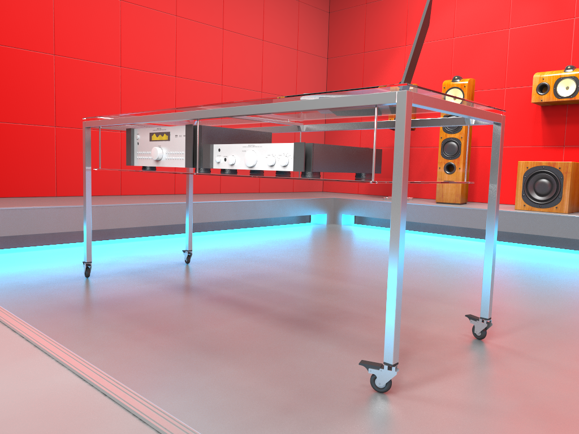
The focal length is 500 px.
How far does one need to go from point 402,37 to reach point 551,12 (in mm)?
1370

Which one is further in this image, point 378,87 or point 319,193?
point 319,193

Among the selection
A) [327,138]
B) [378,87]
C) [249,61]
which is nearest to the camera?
[378,87]

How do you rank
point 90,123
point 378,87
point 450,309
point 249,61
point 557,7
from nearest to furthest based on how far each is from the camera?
point 378,87 → point 450,309 → point 90,123 → point 557,7 → point 249,61

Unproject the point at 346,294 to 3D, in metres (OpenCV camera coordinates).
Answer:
(0.23, 0.32, 2.05)

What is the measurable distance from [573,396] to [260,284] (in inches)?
50.7

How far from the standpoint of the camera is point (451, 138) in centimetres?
410

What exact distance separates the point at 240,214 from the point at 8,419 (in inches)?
133

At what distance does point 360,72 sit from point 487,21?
138 centimetres

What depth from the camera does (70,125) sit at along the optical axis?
365 cm

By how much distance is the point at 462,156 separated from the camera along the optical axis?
4.07 meters

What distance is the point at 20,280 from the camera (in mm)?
2110

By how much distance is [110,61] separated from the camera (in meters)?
3.83

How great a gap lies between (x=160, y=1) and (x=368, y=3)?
2.25m

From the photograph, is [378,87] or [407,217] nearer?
[378,87]

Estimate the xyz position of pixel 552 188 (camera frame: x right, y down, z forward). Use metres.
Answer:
(1.86, -0.20, 3.56)

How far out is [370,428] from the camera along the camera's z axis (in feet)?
3.23

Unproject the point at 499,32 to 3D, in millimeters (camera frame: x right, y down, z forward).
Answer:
(1817, -1596, 4336)

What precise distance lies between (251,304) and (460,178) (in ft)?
9.15

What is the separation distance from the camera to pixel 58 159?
361 centimetres

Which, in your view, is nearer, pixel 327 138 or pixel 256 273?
pixel 256 273

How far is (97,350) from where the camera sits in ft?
4.44

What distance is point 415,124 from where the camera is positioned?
1.63m
